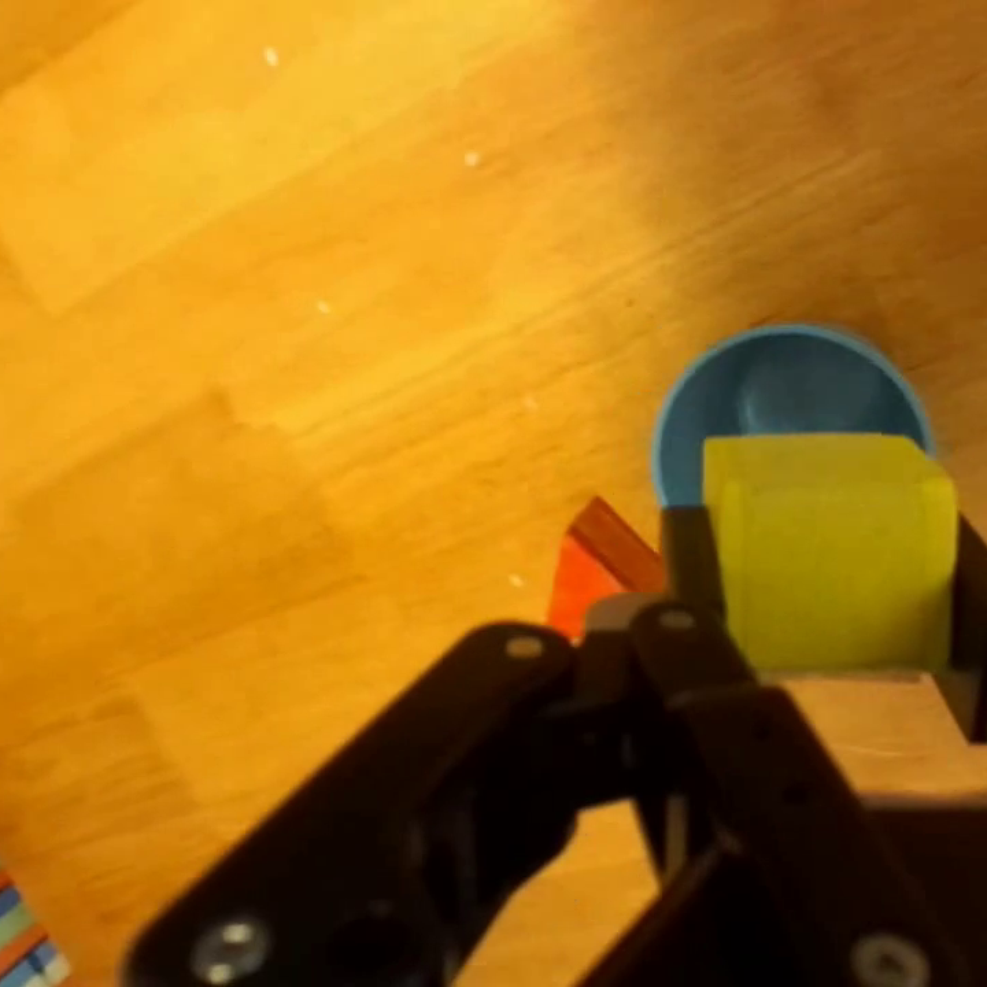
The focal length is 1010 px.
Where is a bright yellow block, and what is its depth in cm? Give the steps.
Location: (832, 505)
Edges: (719, 553), (954, 553)
Size in the image = 954 - 719 = 235 px
Real size ≈ 3.5 cm
Depth = focal length · real size / size in the image = 1010 · 3.5 / 235 = 15.0 cm
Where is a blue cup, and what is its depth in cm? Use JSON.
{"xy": [795, 379], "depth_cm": 33.0}
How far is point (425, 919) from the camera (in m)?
0.082
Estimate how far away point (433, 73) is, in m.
0.354
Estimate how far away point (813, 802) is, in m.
0.087
